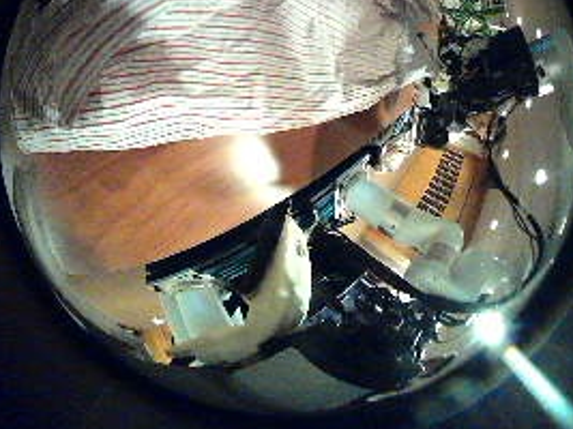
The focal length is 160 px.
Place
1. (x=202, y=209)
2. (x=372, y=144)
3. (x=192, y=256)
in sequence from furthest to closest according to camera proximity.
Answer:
(x=372, y=144)
(x=192, y=256)
(x=202, y=209)

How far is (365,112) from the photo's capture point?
184 millimetres

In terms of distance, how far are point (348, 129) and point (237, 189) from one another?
15.9 centimetres

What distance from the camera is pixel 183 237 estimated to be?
0.545 ft

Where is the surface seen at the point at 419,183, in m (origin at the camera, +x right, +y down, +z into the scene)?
(4.025, -0.453, 4.198)

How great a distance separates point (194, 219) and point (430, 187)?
19.292 feet

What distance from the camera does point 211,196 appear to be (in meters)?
0.15

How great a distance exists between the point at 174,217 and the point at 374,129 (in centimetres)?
30.3

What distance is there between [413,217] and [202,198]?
0.38 m

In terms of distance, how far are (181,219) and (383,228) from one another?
381mm

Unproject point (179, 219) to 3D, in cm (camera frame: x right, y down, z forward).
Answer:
(-9.8, 1.5, 14.7)

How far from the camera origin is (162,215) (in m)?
0.14

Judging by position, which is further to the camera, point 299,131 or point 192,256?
point 192,256

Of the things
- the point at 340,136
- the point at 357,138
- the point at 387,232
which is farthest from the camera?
the point at 387,232

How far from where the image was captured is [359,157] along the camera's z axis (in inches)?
14.51

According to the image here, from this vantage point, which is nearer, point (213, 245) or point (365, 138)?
point (365, 138)

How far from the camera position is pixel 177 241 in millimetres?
167

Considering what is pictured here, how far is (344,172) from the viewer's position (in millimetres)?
358

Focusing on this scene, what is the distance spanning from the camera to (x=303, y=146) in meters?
0.16

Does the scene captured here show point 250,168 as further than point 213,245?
No

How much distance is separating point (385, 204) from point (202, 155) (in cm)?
37.0

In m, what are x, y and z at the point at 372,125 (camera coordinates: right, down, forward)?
(0.143, -0.129, 0.216)

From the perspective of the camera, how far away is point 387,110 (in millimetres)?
217
